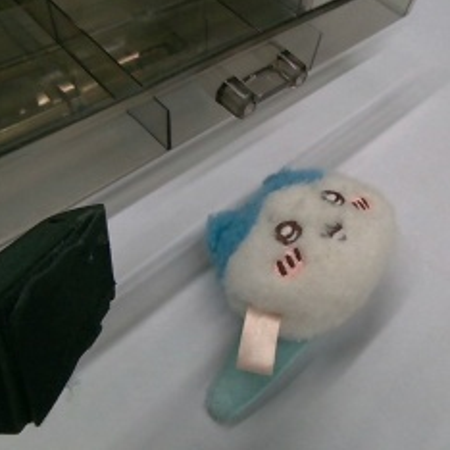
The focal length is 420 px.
length the pale tag please
Measure in metres. Leave out the unit.
0.016
How far apart, point to point, are the little plush toy at pixel (299,245) and the pale tag at pixel (260,329) in metres? Leave out the unit.
0.027
Estimate how far from the lens the little plush toy is. Measure in metres. Leave out the unit.
0.125
